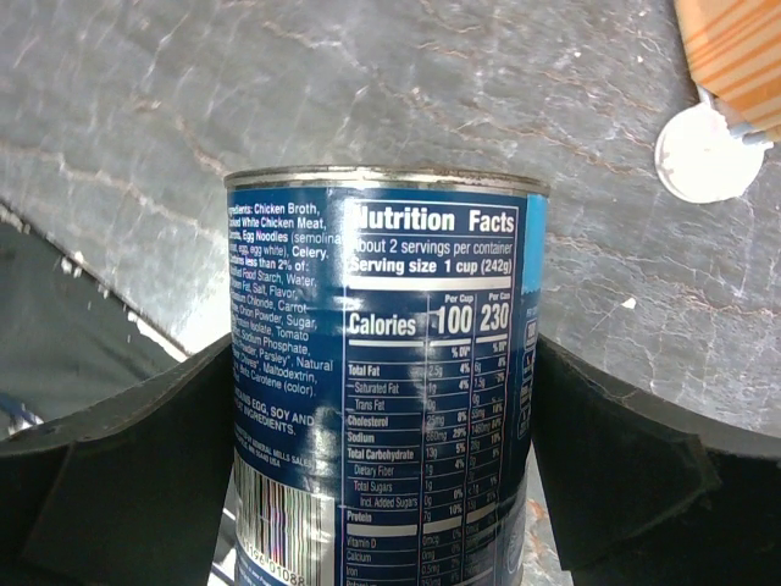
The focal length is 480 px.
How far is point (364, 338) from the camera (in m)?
0.086
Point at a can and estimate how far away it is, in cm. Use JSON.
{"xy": [386, 283], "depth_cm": 8.5}
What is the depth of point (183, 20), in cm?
17.9
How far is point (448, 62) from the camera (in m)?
0.176
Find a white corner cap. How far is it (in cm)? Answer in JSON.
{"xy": [705, 165], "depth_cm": 16.3}
